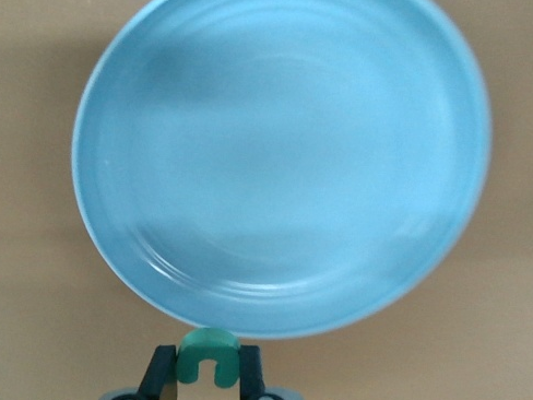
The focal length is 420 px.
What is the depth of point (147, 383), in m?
0.132
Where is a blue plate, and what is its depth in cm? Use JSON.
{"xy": [281, 131], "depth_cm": 21.5}
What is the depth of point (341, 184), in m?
0.230
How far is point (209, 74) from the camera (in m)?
0.199
